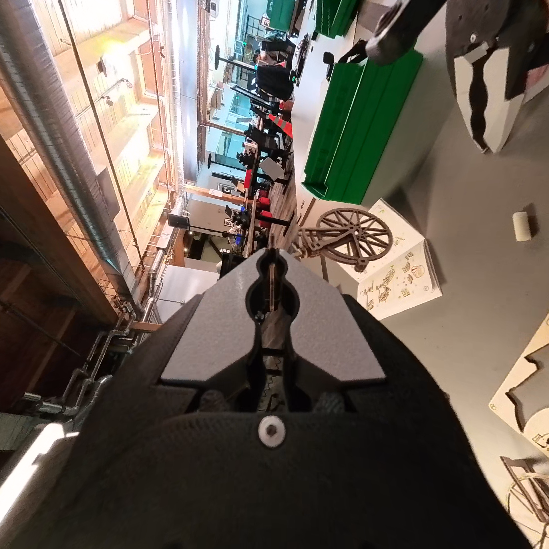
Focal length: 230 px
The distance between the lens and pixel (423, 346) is 0.308 m.
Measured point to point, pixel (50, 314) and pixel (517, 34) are 4.940 m apart.
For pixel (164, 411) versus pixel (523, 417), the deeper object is pixel (523, 417).
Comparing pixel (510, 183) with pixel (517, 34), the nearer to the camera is pixel (517, 34).
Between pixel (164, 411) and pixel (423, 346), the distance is 0.343 m.
